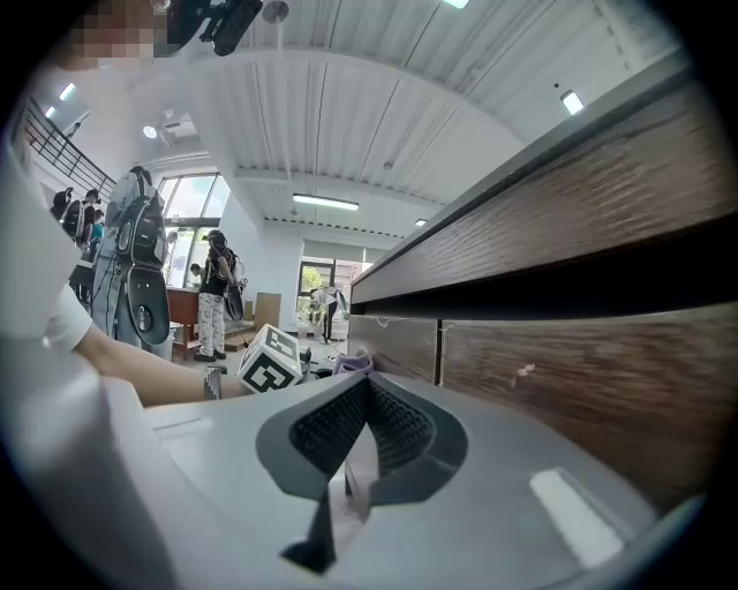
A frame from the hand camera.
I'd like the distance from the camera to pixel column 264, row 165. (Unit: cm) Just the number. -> 232.7
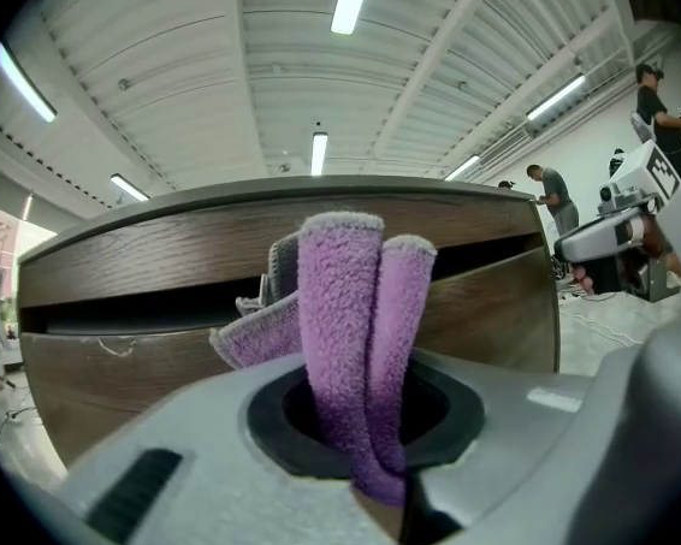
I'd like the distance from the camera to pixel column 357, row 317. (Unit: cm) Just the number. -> 8.0
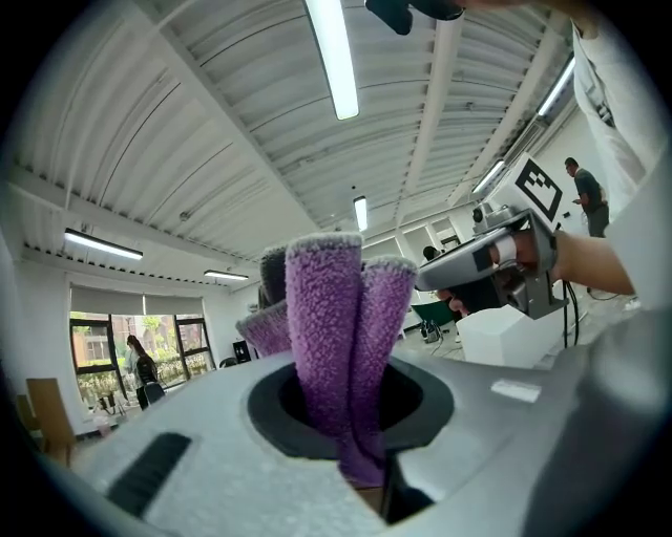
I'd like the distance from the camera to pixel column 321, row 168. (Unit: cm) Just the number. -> 186.3
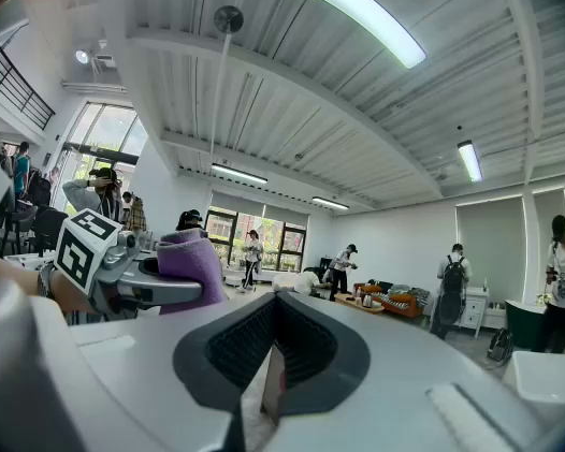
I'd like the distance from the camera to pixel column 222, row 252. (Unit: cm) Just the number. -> 484.6
